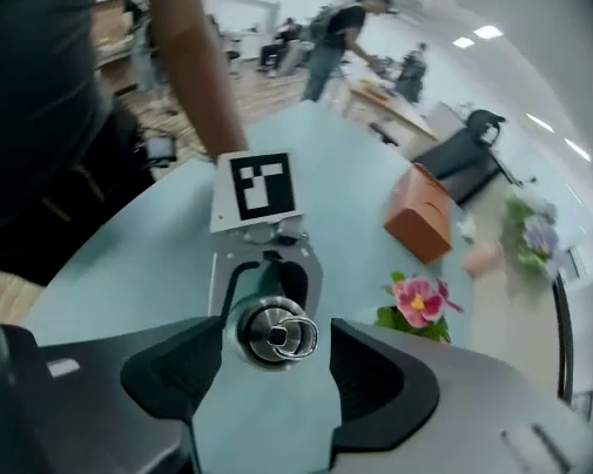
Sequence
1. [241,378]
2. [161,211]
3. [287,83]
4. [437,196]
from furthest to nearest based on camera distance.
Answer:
[287,83]
[437,196]
[161,211]
[241,378]

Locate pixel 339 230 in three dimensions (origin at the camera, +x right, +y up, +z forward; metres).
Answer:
(0.085, 0.012, 0.343)

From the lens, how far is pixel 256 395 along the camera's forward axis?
0.183 meters

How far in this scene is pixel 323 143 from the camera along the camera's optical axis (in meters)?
0.472

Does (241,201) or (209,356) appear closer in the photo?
(209,356)

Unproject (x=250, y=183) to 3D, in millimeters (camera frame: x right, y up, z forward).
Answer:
(-35, 42, 131)

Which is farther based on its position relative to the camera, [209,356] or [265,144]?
[265,144]

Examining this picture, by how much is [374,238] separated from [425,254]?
136 millimetres

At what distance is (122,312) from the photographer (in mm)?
165

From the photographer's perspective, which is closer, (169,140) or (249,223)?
(249,223)

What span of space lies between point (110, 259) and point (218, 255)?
21.4 centimetres

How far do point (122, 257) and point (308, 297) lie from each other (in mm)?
277

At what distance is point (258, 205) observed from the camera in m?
0.138

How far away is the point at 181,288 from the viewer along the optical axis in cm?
21.0

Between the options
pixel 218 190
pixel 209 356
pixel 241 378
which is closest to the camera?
pixel 209 356

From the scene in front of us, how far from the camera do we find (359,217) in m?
0.377

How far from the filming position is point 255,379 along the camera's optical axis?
193mm

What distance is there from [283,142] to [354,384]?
18.60 inches

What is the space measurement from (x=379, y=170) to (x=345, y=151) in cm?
11.9

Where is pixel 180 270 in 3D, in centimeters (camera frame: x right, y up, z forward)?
(-16.6, -5.0, 21.9)

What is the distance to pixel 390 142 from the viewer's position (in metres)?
1.054

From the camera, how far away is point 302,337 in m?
0.122

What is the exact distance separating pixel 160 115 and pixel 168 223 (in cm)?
220.7
